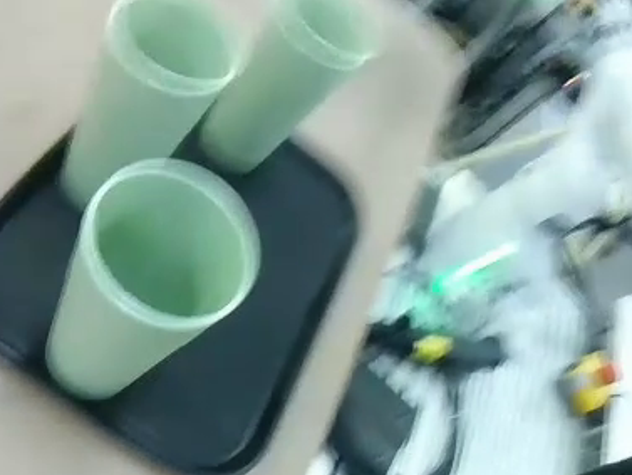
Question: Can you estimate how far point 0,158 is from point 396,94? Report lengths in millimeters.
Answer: Somewhere around 484 mm.

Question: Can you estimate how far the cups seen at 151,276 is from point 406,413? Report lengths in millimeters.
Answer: Somewhere around 447 mm.

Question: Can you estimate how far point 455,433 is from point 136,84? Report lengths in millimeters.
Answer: Somewhere around 614 mm.

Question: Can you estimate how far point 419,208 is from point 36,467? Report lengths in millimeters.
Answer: Somewhere around 688 mm.

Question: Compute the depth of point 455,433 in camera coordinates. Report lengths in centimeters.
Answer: Estimated at 75.0 cm.

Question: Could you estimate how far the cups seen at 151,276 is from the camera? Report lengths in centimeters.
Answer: 36.2 cm, roughly.

